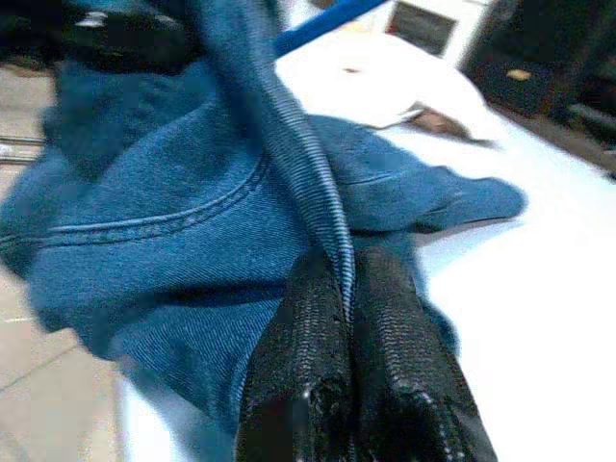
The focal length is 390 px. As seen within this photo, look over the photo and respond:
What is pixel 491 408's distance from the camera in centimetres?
18.7

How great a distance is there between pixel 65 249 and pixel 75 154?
2.81 inches

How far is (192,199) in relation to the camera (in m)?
0.128

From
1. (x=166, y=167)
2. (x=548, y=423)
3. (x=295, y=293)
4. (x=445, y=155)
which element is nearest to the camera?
(x=295, y=293)

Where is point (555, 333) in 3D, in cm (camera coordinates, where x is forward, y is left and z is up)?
(24.9, -16.1, -6.9)

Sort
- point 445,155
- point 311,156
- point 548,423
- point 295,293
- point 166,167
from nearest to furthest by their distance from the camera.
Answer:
point 295,293 → point 311,156 → point 166,167 → point 548,423 → point 445,155

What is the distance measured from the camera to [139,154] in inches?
5.15

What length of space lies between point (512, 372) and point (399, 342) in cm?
18.8

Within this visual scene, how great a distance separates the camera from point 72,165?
0.586ft

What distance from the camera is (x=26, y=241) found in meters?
0.169

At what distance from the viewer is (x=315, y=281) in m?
0.073

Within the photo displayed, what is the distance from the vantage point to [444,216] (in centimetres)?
29.0

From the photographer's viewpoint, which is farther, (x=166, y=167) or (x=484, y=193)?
(x=484, y=193)

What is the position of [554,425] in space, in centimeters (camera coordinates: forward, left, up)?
(18.9, -12.1, -9.7)

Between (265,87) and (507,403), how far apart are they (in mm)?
189

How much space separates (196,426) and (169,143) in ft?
0.329

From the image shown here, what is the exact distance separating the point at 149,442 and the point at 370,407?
10.9 cm

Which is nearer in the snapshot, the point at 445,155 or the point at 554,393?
the point at 554,393

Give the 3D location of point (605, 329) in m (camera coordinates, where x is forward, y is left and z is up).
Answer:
(0.270, -0.209, -0.072)

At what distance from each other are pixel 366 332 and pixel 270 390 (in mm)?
19

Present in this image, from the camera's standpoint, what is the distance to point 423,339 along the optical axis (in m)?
0.062

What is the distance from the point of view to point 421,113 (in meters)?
0.541

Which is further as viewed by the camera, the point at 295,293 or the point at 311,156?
the point at 311,156
